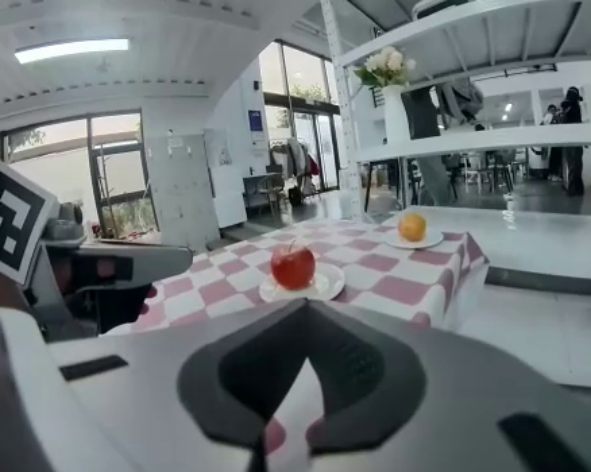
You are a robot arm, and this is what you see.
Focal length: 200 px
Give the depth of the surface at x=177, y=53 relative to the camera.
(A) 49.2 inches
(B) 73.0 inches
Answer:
B
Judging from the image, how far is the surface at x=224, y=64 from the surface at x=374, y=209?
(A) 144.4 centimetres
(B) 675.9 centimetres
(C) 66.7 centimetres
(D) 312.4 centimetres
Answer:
D
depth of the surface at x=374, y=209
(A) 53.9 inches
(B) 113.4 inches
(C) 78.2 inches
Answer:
B
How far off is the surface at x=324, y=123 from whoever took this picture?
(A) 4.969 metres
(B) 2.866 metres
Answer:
A
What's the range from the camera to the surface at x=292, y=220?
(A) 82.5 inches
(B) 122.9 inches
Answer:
B
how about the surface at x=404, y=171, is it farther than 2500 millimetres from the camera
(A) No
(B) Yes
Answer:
A
